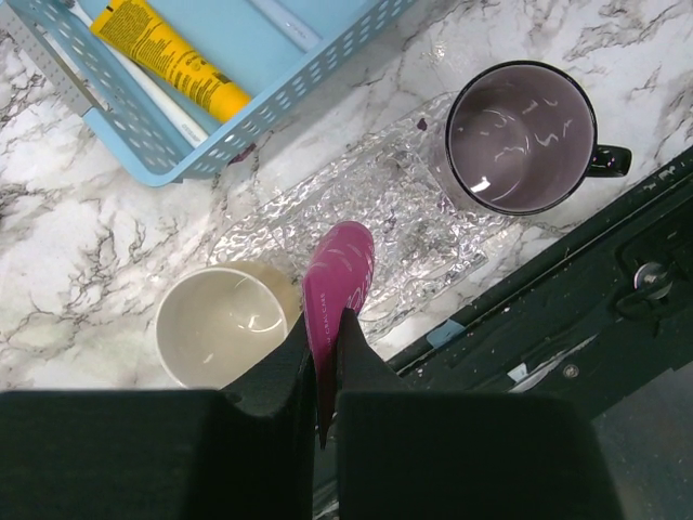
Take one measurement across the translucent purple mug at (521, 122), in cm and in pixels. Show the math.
Real span ≈ 8.8 cm
Opposite edges: (495, 65), (558, 203)
Span in the image = √((558 - 495)² + (203 - 65)²) = 152 px
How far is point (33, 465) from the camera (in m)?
0.031
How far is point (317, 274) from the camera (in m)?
0.119
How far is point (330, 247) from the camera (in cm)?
15.4
